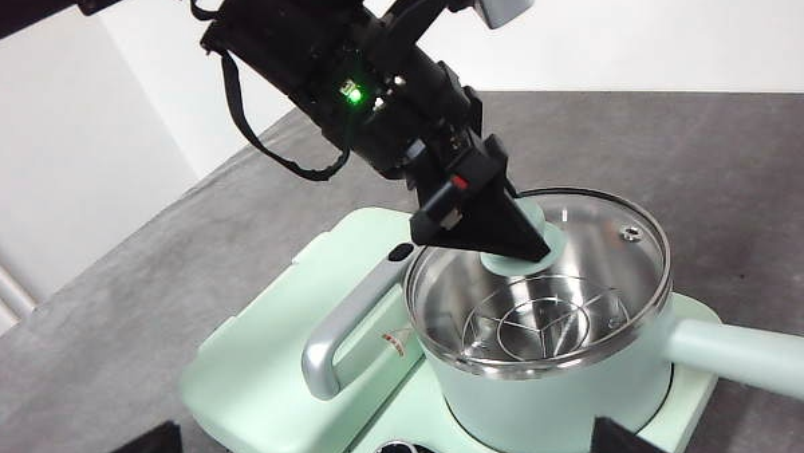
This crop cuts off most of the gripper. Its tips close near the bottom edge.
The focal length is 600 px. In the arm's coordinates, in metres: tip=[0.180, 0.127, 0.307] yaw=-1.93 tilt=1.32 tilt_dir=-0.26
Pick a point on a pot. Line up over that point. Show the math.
Pot: pixel (594, 366)
Spot straight below the gripper: below the picture
Offset right in the picture ≈ 0.059 m
Offset up in the picture ≈ 0.149 m
Picture right, in the arm's axes = (cos(yaw), sin(yaw)) = (cos(-1.93), sin(-1.93)) = (-0.352, -0.936)
Picture up, in the arm's axes = (-sin(yaw), cos(yaw)) = (0.936, -0.352)
Move = offset right × picture right + offset up × picture up = 0.059 × (-0.352, -0.936) + 0.149 × (0.936, -0.352) = (0.119, -0.108) m
Goal = tip + move = (0.180, 0.127) + (0.119, -0.108) = (0.299, 0.019) m
Length of the move = √(0.119² + (-0.108)²) = 0.161 m
Lined up to begin with (within 0.02 m)? 0.161 ≥ 0.02, so no
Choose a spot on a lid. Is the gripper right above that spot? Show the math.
Lid: pixel (499, 322)
Spot straight below the gripper: below the picture
Offset right in the picture ≈ 0.017 m
Offset up in the picture ≈ 0.214 m
Picture right, in the arm's axes = (cos(yaw), sin(yaw)) = (cos(-1.93), sin(-1.93)) = (-0.352, -0.936)
Picture up, in the arm's axes = (-sin(yaw), cos(yaw)) = (0.936, -0.352)
Move = offset right × picture right + offset up × picture up = 0.017 × (-0.352, -0.936) + 0.214 × (0.936, -0.352) = (0.194, -0.091) m
Goal = tip + move = (0.180, 0.127) + (0.194, -0.091) = (0.374, 0.036) m
Length of the move = √(0.194² + (-0.091)²) = 0.214 m
Lined up (within 0.02 m)? 0.214 ≥ 0.02, so no
